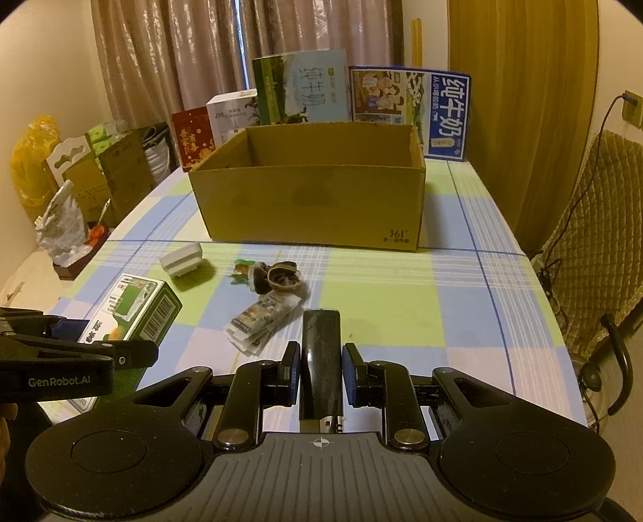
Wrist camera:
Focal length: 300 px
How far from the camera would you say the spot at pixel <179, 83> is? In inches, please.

52.2

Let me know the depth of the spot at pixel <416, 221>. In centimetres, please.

38.7

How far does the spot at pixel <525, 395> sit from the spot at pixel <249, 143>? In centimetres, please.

62.9

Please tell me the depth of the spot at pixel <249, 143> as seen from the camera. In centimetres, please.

56.6

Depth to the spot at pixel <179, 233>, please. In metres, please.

0.519

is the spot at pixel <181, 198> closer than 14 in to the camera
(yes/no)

no

